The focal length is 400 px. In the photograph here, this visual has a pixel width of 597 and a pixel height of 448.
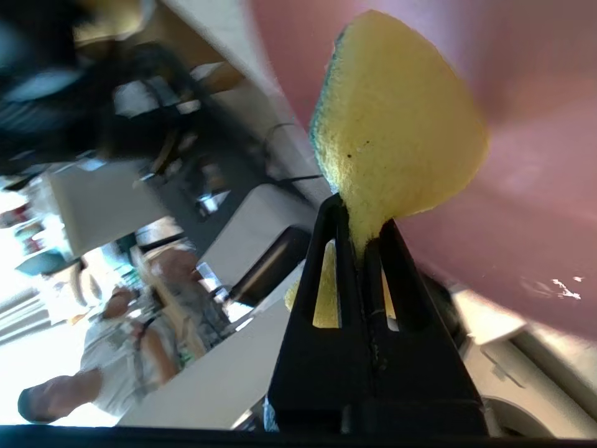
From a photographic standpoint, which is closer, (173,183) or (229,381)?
(229,381)

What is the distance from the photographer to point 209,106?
41.5cm

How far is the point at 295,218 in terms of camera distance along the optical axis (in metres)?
0.38

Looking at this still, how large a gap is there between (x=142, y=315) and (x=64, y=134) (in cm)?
134.1

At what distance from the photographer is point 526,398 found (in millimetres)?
1096

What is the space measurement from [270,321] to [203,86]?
267mm

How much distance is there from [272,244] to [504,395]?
40.20 inches

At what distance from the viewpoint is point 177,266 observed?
163.5 cm

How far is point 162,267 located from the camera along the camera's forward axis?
1.61m

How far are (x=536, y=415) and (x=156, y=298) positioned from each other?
132.1 cm

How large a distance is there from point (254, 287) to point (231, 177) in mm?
118

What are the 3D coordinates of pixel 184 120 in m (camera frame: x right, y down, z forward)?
(-0.120, -0.110, 0.432)

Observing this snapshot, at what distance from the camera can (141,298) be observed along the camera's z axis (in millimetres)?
1606

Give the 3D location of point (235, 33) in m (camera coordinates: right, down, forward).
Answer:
(-0.047, -0.145, 0.308)

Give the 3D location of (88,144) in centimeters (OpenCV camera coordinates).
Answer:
(-19.3, -7.4, 37.9)

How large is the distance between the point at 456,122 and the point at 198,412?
194mm

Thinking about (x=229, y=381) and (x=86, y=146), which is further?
(x=86, y=146)

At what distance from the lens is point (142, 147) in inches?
16.57

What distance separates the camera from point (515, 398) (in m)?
1.09

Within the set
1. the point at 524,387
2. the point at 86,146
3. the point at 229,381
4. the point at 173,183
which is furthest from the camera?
the point at 524,387

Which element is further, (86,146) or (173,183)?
(173,183)

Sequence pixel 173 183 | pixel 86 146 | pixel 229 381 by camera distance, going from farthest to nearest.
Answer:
pixel 173 183 > pixel 86 146 > pixel 229 381

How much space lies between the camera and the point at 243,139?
40.9 cm
